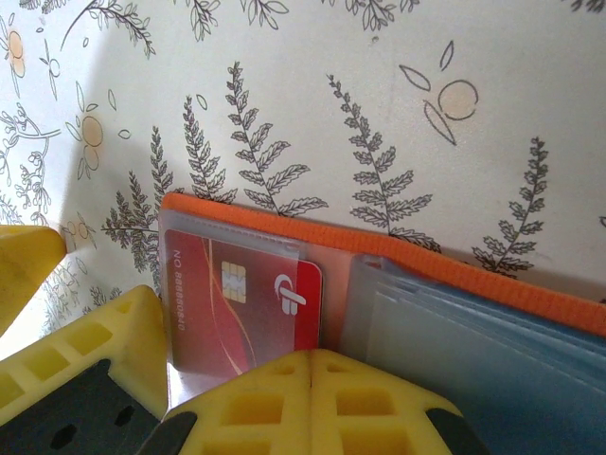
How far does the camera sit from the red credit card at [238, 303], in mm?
106 mm
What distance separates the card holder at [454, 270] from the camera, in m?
0.075 m
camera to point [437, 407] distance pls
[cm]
6.3 cm
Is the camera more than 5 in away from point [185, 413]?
no
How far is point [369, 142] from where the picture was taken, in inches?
3.2 in
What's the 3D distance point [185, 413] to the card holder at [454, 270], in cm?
5.7 cm
